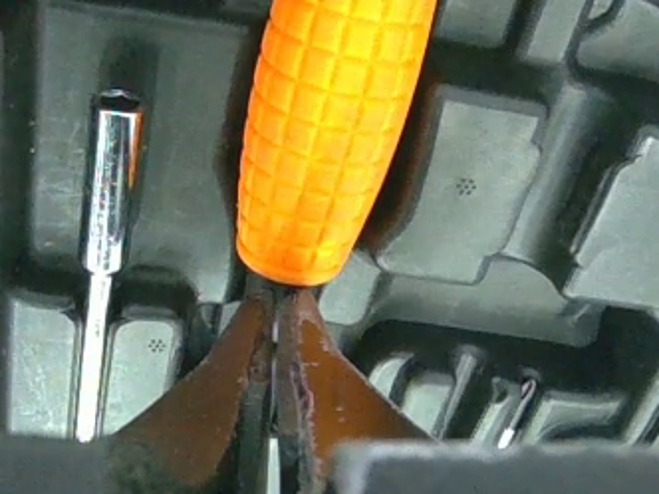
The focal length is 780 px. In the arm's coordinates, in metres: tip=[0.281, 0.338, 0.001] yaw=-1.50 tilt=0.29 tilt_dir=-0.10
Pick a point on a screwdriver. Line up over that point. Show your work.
Screwdriver: at (356, 0)
Where the gripper would land: (273, 301)
Error right in the picture ≈ 0.011 m
Error up in the picture ≈ 0.065 m
Picture right, in the arm's axes = (cos(yaw), sin(yaw)) = (cos(-1.50), sin(-1.50)) = (0.071, -0.997)
Picture up, in the arm's axes = (-sin(yaw), cos(yaw)) = (0.997, 0.071)
Move = error right × picture right + error up × picture up = 0.011 × (0.071, -0.997) + 0.065 × (0.997, 0.071) = (0.066, -0.006) m
Target = tip + move = (0.281, 0.338) + (0.066, -0.006) = (0.347, 0.332) m
Length of the move = √(0.066² + (-0.006)²) = 0.066 m
Lined up to begin with (within 0.02 m)? 0.066 ≥ 0.02, so no
